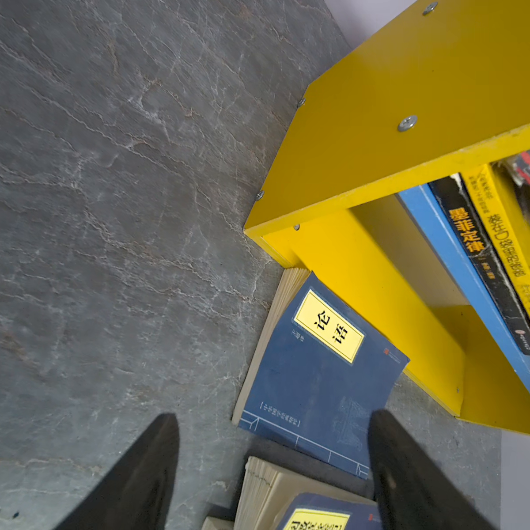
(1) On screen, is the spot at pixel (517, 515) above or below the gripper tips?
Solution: below
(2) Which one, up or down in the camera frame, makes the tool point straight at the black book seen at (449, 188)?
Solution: up
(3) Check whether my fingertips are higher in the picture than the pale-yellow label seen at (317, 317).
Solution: no
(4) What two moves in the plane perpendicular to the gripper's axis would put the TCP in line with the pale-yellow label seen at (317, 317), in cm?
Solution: right: 4.7 centimeters and down: 8.0 centimeters
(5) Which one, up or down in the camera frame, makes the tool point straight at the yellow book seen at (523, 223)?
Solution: up
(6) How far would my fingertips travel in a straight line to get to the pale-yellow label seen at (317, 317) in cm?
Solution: about 18.7 centimeters
